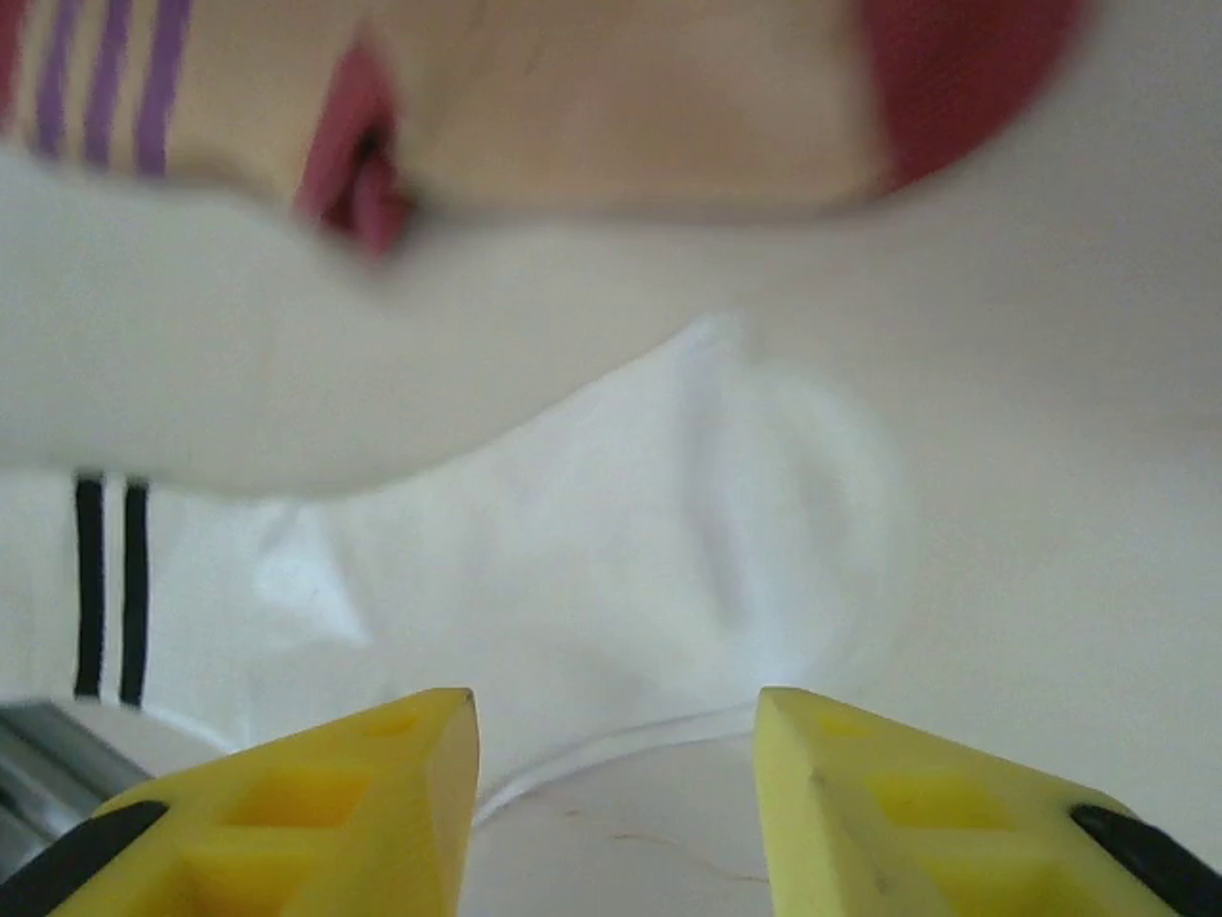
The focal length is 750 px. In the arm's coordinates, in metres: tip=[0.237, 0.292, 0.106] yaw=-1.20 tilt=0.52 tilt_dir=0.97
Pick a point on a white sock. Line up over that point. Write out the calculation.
White sock: at (631, 518)
Going straight down, the gripper lands at: (730, 586)
Offset right in the picture: about -0.025 m
Offset up in the picture: about 0.015 m
Picture right, in the arm's axes = (cos(yaw), sin(yaw)) = (cos(-1.20), sin(-1.20)) = (0.362, -0.932)
Picture up, in the arm's axes = (-sin(yaw), cos(yaw)) = (0.932, 0.362)
Move = offset right * picture right + offset up * picture up = -0.025 * (0.362, -0.932) + 0.015 * (0.932, 0.362) = (0.005, 0.029) m
Goal = tip + move = (0.237, 0.292) + (0.005, 0.029) = (0.242, 0.321) m
Length of the move = sqrt(0.005^2 + 0.029^2) = 0.029 m
Lined up before moving (within 0.02 m)? 0.029 >= 0.02, so no
